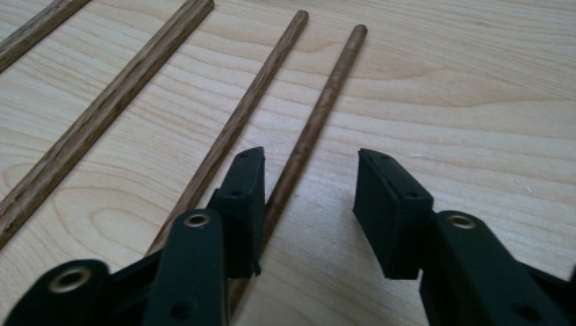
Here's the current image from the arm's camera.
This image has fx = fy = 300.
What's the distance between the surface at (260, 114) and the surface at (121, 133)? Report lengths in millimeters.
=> 65mm
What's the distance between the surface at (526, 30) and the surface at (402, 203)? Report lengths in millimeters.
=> 154mm
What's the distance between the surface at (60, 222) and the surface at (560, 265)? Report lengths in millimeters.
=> 183mm
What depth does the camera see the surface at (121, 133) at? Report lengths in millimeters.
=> 136mm
